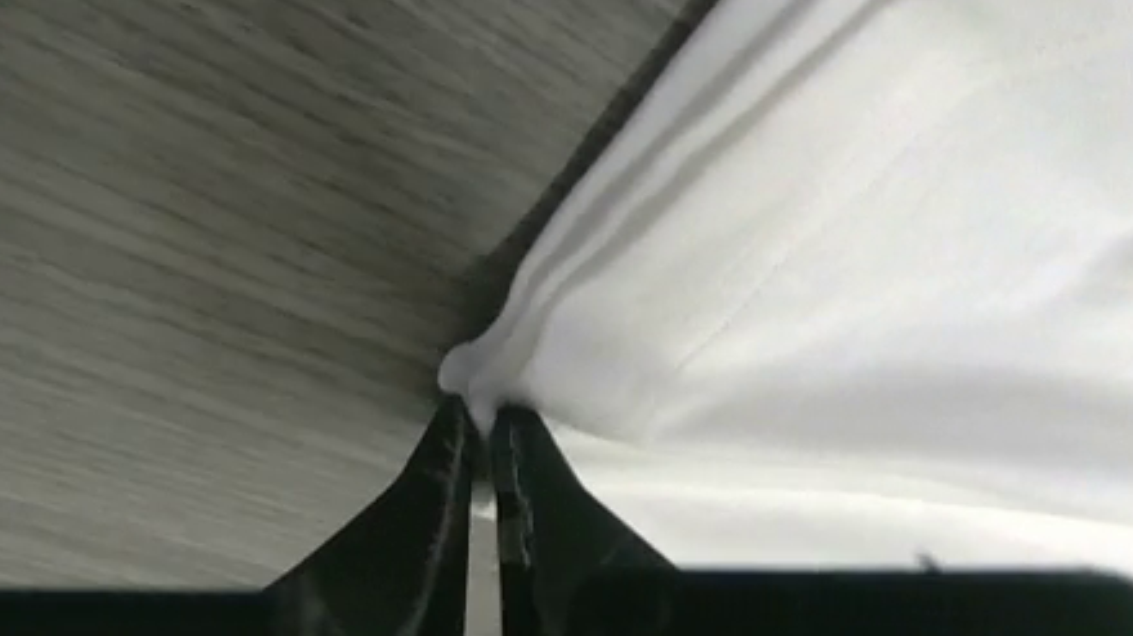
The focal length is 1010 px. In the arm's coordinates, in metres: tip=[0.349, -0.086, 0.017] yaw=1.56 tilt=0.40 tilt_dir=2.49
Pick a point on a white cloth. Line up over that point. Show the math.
White cloth: pixel (948, 263)
Where the gripper would land: (488, 421)
Error right in the image ~ 0.070 m
Error up in the image ~ 0.021 m
Image right, in the arm's axes = (cos(yaw), sin(yaw)) = (cos(1.56), sin(1.56)) = (0.011, 1.000)
Image up, in the arm's axes = (-sin(yaw), cos(yaw)) = (-1.000, 0.011)
Move = error right * image right + error up * image up = 0.070 * (0.011, 1.000) + 0.021 * (-1.000, 0.011) = (-0.020, 0.070) m
Goal = tip + move = (0.349, -0.086) + (-0.020, 0.070) = (0.329, -0.016) m
Distance to move = sqrt((-0.020)**2 + 0.070**2) = 0.073 m
Lined up before the move (within 0.02 m)? 0.073 >= 0.02, so no
